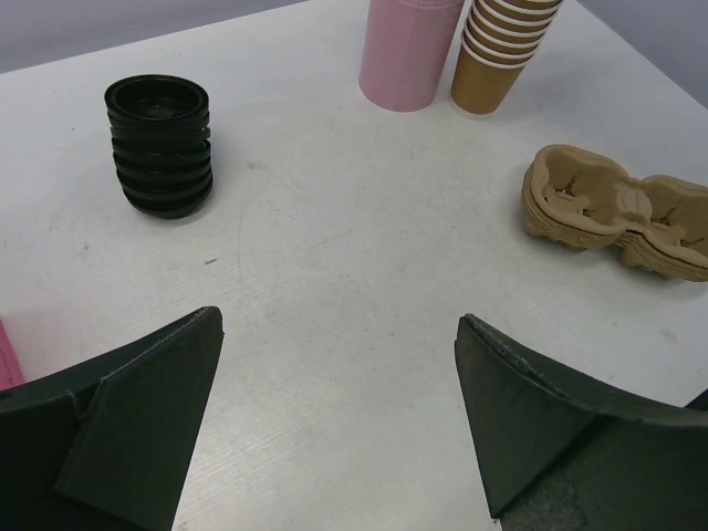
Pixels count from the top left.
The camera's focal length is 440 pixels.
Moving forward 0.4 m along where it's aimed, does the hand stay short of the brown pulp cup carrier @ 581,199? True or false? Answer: false
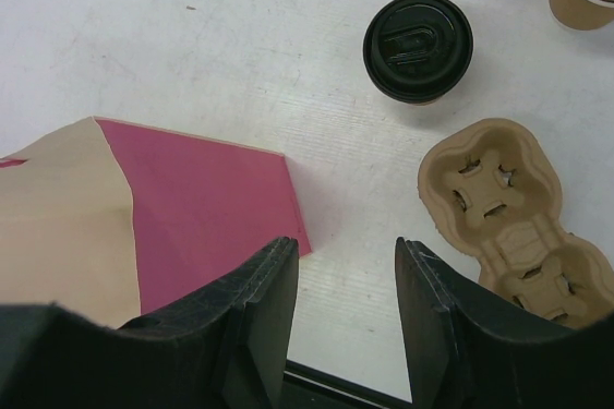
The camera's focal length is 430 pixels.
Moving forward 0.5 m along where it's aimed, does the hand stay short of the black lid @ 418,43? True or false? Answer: false
